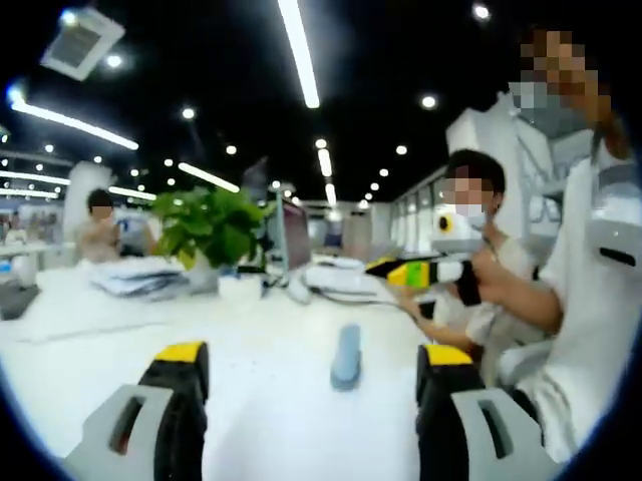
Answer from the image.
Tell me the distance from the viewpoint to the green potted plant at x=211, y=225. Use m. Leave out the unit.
0.41

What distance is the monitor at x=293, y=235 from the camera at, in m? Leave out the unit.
0.66

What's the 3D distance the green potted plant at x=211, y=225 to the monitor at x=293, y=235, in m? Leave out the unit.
0.29

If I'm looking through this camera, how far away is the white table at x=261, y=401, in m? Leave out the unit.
0.15

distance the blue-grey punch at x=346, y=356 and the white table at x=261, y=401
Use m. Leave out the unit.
0.09

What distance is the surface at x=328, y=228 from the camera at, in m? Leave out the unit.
6.78

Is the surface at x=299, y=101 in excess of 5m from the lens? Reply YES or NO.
NO

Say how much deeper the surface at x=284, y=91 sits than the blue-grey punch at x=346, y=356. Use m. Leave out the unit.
2.17

